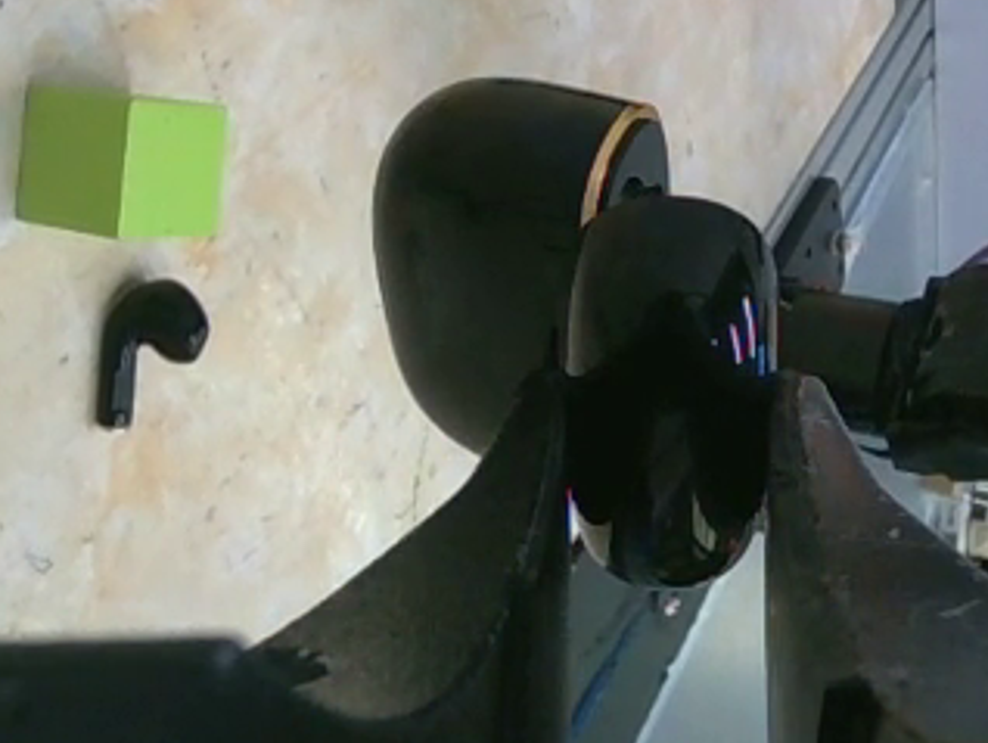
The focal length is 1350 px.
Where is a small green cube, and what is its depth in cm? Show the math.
Position in the image: (119, 166)
Edge pixels: (114, 237), (130, 95)
Size in pixels = √((130 − 114)² + (237 − 95)²) = 143 px
Physical size ≈ 2.5 cm
Depth = focal length × physical size / size in pixels = 1350 × 2.5 / 143 = 23.6 cm
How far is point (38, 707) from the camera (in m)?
0.033
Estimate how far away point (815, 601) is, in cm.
9.7
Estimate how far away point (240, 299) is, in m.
0.303
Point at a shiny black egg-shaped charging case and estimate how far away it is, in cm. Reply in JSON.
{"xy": [486, 237], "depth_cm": 13.8}
